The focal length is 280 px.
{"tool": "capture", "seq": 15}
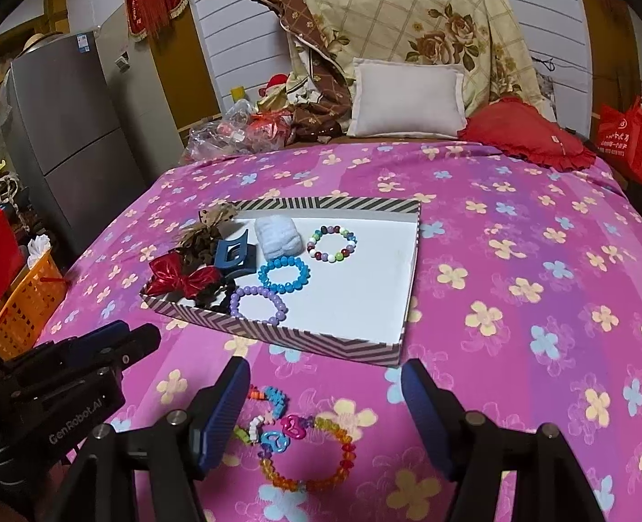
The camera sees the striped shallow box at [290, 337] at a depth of 23.4cm.
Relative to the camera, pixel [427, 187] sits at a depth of 45.1cm.
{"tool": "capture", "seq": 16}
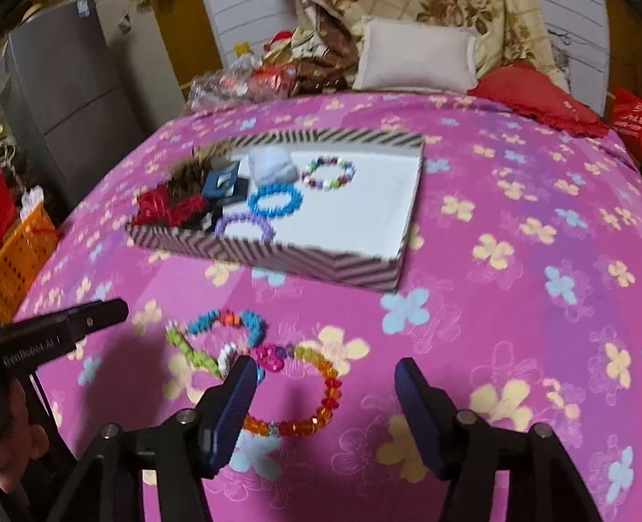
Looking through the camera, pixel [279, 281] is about 22.6cm away.
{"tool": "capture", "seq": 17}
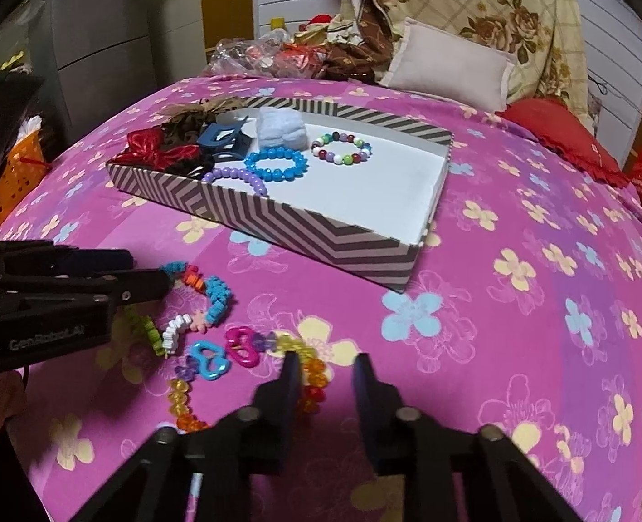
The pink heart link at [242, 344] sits 12.9cm from the camera.
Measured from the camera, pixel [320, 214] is 14.4cm away.
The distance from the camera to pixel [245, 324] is 14.2cm.
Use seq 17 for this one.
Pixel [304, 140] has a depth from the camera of 27.6cm.
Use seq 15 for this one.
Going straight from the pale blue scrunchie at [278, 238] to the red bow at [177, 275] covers 14.6cm.
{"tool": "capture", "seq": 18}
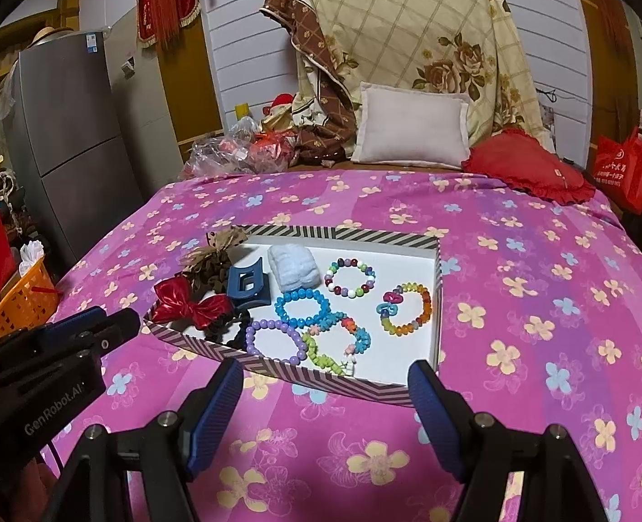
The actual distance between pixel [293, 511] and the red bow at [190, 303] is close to 25.8cm.
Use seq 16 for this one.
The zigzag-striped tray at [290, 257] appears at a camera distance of 20.5cm.
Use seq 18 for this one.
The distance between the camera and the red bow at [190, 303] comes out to 31.3cm.
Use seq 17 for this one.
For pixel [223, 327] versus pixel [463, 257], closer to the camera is pixel [223, 327].
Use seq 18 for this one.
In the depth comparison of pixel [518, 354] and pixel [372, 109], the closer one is pixel [518, 354].
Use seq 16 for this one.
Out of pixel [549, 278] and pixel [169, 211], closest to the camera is pixel [549, 278].
